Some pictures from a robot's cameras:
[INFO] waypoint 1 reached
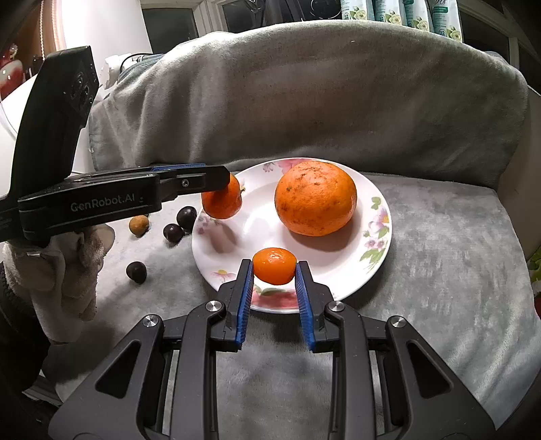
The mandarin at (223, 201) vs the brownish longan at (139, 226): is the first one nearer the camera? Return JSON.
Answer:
{"value": true}
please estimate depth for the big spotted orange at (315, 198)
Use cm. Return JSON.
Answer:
{"value_cm": 15.0}
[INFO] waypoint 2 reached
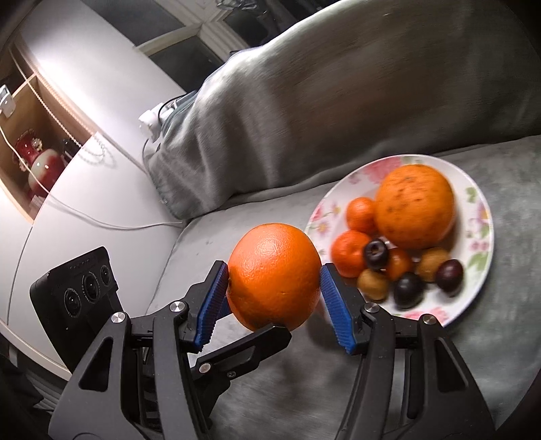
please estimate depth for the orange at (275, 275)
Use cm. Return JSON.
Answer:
{"value_cm": 10.8}
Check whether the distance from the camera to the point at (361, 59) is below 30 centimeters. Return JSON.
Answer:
{"value": true}
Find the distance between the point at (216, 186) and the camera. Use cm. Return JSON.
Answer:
{"value_cm": 36.9}
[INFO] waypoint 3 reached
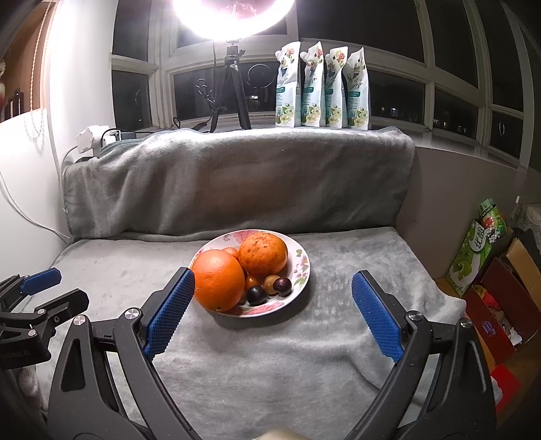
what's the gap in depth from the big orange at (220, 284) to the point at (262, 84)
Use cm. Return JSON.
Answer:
{"value_cm": 73.9}
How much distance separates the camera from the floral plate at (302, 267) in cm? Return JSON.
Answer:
{"value_cm": 29.0}
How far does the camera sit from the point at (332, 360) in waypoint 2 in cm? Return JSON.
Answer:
{"value_cm": 13.9}
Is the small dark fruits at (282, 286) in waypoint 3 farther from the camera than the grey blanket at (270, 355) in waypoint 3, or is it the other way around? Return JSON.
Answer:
{"value": "small dark fruits"}
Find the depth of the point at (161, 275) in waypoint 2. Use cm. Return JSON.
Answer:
{"value_cm": 48.9}
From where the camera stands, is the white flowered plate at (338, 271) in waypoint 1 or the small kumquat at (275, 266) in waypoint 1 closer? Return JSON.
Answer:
{"value": "small kumquat"}
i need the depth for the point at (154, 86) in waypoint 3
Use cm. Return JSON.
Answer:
{"value_cm": 82.5}
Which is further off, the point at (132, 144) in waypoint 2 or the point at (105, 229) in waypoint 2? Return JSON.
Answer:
{"value": "point at (132, 144) in waypoint 2"}
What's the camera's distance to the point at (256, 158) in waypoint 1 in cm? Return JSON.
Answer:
{"value_cm": 29.6}
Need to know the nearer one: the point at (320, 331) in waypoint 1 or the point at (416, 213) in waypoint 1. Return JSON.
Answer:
{"value": "point at (320, 331) in waypoint 1"}
